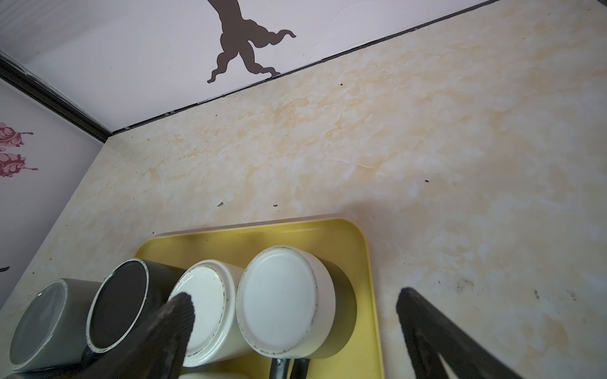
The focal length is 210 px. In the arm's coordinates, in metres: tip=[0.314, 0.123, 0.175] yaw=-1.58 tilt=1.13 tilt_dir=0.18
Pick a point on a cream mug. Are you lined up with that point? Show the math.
Cream mug: pixel (207, 305)
Where the gripper would land if it went straight down: (332, 316)
Error right in the picture ≈ -0.116 m
Error up in the picture ≈ 0.013 m
Picture right, in the arm's axes = (cos(yaw), sin(yaw)) = (cos(-1.58), sin(-1.58)) = (-0.009, -1.000)
Picture up, in the arm's axes = (-sin(yaw), cos(yaw)) = (1.000, -0.009)
Move = error right * picture right + error up * picture up = -0.116 * (-0.009, -1.000) + 0.013 * (1.000, -0.009) = (0.014, 0.116) m
Goal = tip + move = (0.314, 0.123) + (0.014, 0.116) = (0.328, 0.239) m
Length of the move = sqrt(0.014^2 + 0.116^2) = 0.117 m
Lined up (within 0.02 m)? 0.117 >= 0.02, so no
